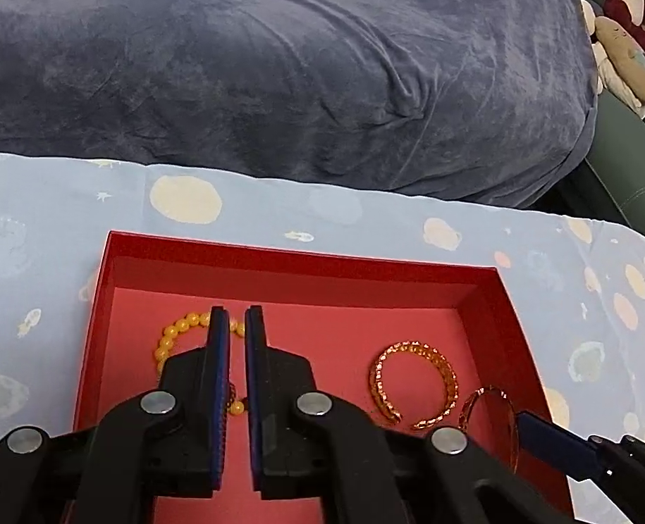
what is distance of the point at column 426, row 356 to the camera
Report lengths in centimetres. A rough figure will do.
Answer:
roughly 27 centimeters
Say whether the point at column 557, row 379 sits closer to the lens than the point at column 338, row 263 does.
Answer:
no
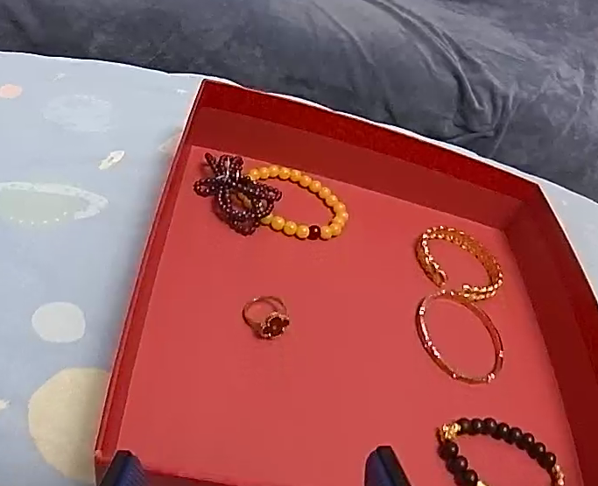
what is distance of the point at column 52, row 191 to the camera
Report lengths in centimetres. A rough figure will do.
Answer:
roughly 27 centimeters
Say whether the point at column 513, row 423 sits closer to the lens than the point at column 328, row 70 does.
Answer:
yes
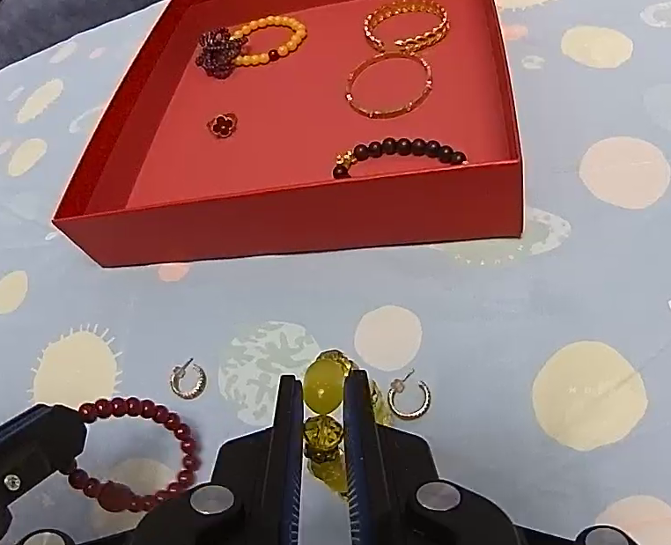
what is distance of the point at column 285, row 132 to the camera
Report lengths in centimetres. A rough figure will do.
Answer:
roughly 32 centimeters
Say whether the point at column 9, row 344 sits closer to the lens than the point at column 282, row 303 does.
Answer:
no
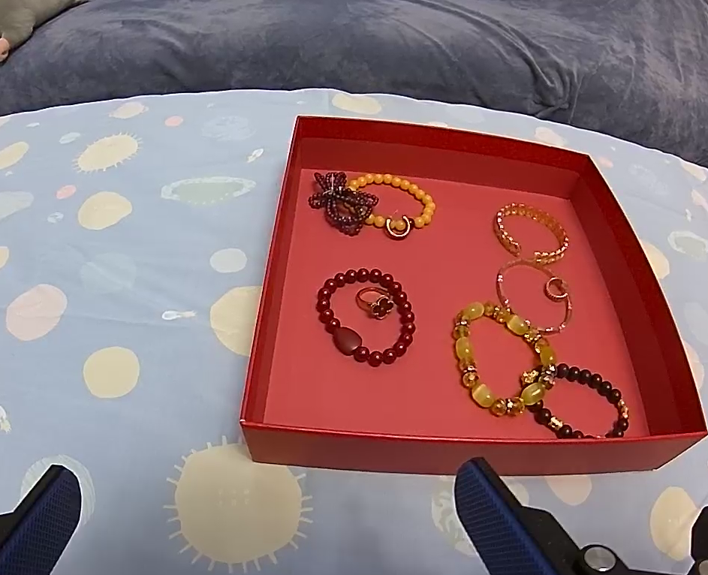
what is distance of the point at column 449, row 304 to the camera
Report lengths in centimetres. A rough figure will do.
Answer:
roughly 28 centimeters
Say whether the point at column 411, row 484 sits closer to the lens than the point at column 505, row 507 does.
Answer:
no
